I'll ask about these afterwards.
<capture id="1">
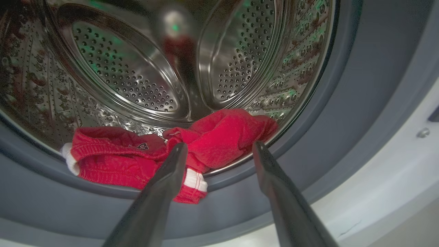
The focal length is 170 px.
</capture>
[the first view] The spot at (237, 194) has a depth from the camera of 17.7 cm.
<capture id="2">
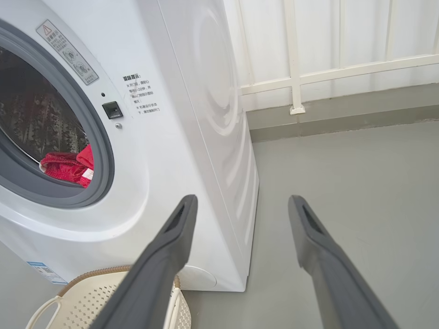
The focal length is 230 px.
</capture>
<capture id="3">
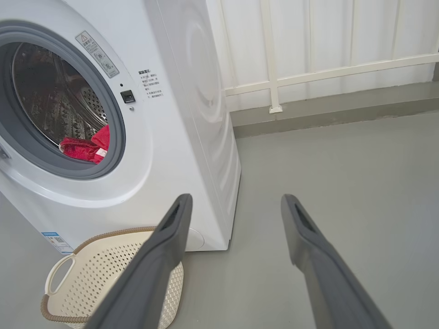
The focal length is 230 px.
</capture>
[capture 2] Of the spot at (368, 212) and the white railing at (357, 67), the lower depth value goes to the spot at (368, 212).
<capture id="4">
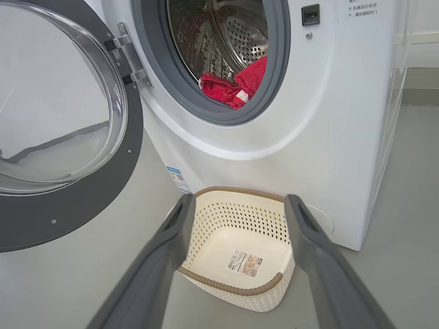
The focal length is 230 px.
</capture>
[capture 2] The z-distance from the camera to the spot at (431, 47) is 85.9 cm.
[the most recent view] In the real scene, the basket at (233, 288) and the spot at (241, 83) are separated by 38.5 cm, point to point.
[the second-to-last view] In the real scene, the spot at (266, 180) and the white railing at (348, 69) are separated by 73.5 cm, point to point.
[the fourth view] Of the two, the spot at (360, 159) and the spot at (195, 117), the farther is the spot at (195, 117).
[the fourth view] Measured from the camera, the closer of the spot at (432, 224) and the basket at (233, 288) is the basket at (233, 288).
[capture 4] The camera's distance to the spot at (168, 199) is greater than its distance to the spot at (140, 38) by 33.2 cm.
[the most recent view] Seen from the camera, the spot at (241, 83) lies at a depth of 46.8 cm.
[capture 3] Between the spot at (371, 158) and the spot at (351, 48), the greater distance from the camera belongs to the spot at (351, 48).
